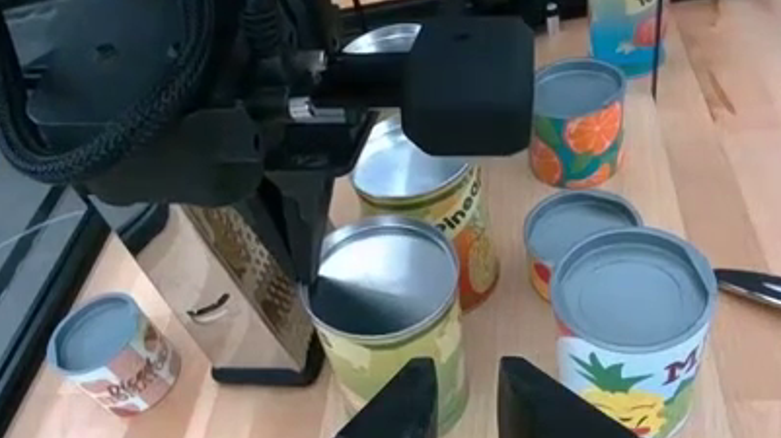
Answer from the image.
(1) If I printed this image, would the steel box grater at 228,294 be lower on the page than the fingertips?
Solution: No
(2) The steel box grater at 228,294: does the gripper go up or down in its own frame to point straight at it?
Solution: Down
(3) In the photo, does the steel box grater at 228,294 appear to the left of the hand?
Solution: Yes
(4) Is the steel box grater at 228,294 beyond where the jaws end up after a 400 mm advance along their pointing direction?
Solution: No
